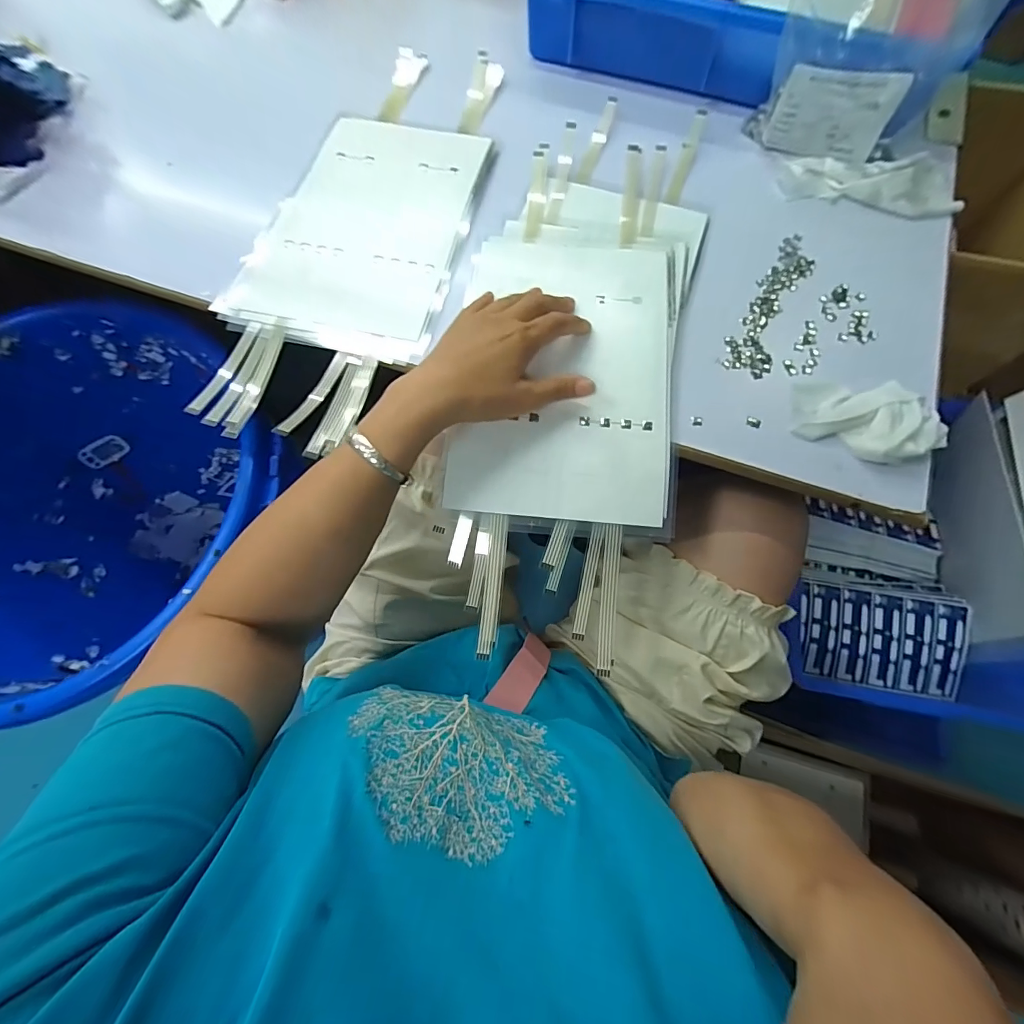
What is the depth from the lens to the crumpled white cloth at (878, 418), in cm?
34.9
